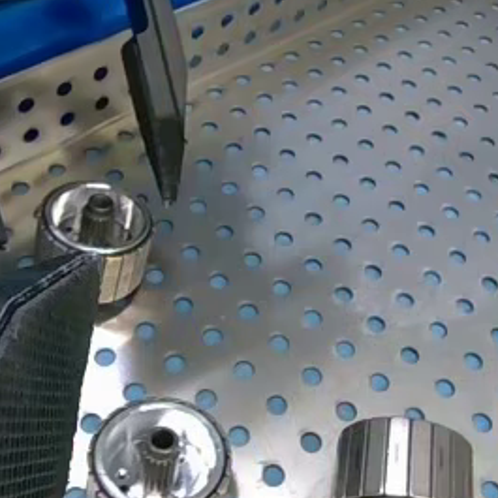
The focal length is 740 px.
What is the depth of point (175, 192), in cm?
23.8
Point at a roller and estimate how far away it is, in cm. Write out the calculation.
Position in the image: (401, 483)
Edges: (333, 484), (472, 484)
Size in pixels = 472 − 333 = 139 px
Physical size ≈ 3.4 cm
Distance = focal length × physical size / size in pixels = 740 × 3.4 / 139 = 18.1 cm
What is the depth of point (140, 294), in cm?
24.1
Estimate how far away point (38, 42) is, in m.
0.26
